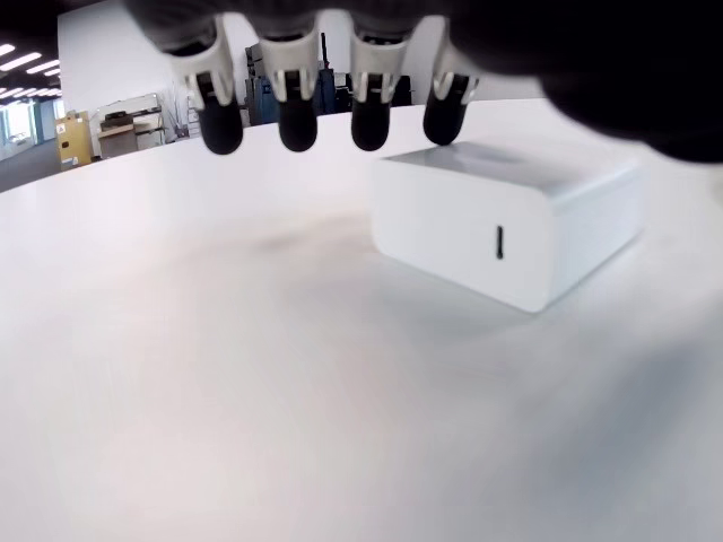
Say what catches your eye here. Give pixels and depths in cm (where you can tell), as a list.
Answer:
- white table (203, 383)
- white charger (514, 230): 12.9 cm

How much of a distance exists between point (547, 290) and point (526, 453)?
0.189 ft

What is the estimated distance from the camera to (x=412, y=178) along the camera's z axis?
0.502 ft

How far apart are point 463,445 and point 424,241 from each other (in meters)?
0.08

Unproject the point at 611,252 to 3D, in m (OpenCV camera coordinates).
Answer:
(0.096, -0.010, 0.160)

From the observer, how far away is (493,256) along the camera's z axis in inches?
5.46

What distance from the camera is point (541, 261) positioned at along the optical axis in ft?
0.41

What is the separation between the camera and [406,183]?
6.16 inches

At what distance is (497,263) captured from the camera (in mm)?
139

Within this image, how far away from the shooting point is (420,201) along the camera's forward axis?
154 millimetres

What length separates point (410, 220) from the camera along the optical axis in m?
0.16

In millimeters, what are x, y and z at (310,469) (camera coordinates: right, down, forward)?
(-10, 37, 87)

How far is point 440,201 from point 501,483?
0.304 ft

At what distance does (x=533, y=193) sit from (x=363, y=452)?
80mm

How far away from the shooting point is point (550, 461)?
82 millimetres
